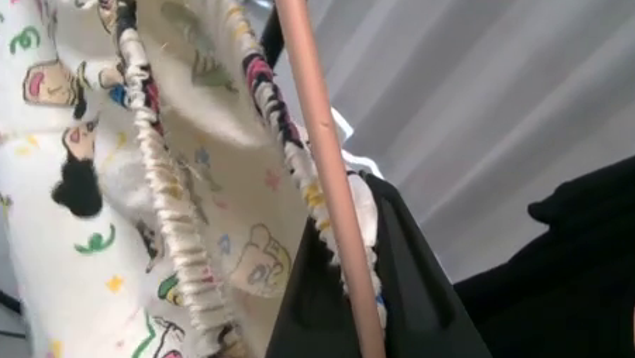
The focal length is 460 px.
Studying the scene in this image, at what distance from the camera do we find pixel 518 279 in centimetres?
56.0

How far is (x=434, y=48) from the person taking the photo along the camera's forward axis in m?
1.416

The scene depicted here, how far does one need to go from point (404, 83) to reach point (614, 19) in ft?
2.062

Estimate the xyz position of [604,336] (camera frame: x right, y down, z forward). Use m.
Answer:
(0.259, 0.141, 0.402)

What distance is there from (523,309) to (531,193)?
829mm

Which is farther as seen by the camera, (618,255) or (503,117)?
(503,117)

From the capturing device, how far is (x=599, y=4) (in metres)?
1.047

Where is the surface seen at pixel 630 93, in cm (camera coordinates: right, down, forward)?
(70.3, -19.1, 102.7)

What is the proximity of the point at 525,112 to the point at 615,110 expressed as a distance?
22.2cm

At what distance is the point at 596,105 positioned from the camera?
1.087 m

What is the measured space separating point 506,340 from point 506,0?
1.004m

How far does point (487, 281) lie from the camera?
59.9cm

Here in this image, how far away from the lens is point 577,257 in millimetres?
489

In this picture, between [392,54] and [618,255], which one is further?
[392,54]

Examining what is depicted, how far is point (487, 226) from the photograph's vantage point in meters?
1.395

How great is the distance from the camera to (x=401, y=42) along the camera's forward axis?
150.4 centimetres

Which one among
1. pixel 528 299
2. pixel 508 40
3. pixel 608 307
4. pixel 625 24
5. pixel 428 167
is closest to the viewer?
pixel 608 307

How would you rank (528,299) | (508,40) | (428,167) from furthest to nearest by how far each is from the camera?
(428,167), (508,40), (528,299)

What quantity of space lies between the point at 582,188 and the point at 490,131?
0.819 m

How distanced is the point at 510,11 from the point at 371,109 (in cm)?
57.0

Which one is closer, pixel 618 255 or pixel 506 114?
pixel 618 255

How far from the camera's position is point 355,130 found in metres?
1.725

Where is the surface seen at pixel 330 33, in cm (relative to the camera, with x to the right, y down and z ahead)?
(5.0, -56.2, 178.5)
